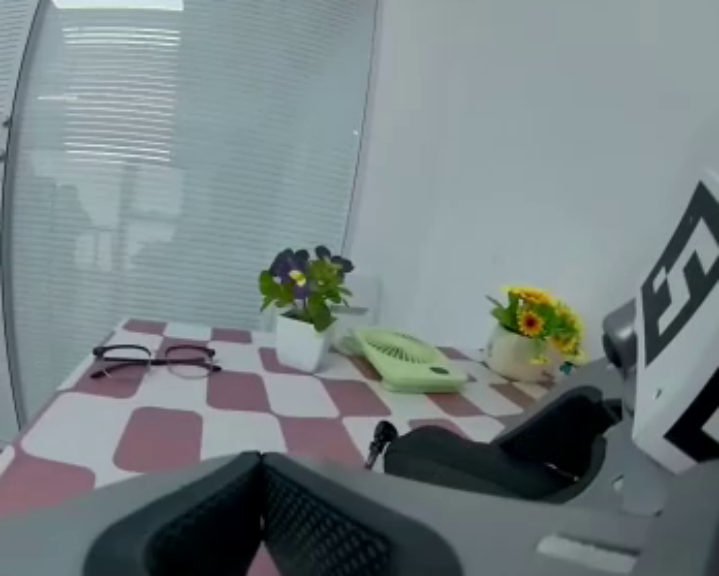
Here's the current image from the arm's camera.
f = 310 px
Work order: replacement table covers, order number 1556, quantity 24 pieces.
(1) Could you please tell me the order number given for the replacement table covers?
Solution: The order number for the replacement table covers is 1556.
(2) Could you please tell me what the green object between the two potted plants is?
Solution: A small portable fan
(3) Which one is less deep in the scene, the spot at (509, 455) or point (118, 54)?
Solution: That would be the spot at (509, 455).
(4) How far off is the spot at (509, 455) from point (118, 54)?
Solution: Around 118.1 cm, point to point.
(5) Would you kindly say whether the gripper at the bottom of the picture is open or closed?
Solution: Closed
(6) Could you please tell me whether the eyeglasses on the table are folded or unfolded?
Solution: Unfolded
